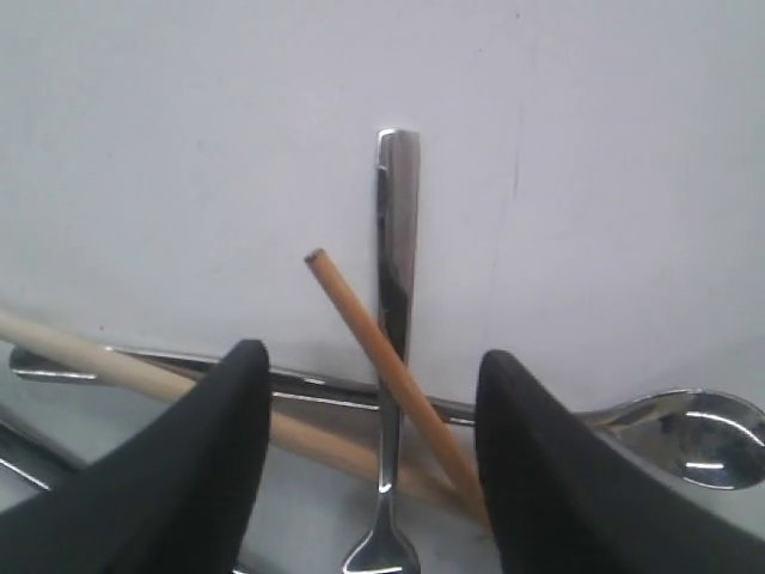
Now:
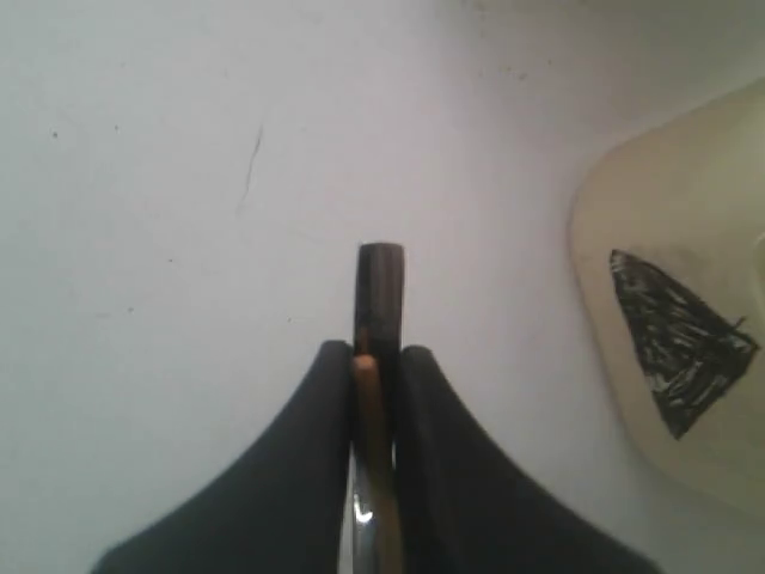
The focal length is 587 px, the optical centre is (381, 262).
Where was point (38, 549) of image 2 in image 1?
[115, 231]
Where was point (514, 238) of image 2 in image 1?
out of view
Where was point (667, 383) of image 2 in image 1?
out of view
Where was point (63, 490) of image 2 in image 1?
[156, 162]
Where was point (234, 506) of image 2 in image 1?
on the gripper
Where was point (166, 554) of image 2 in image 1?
on the gripper
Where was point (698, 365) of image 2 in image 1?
out of view
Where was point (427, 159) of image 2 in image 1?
out of view
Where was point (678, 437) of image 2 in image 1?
out of view
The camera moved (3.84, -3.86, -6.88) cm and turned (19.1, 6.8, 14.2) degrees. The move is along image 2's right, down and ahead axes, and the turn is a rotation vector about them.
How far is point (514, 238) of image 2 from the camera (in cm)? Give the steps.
In image 1: out of view, so can't triangulate
Depth by eye ≈ 26.6 cm
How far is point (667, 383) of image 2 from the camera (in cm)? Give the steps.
In image 1: out of view, so can't triangulate
Depth by eye ≈ 22.8 cm
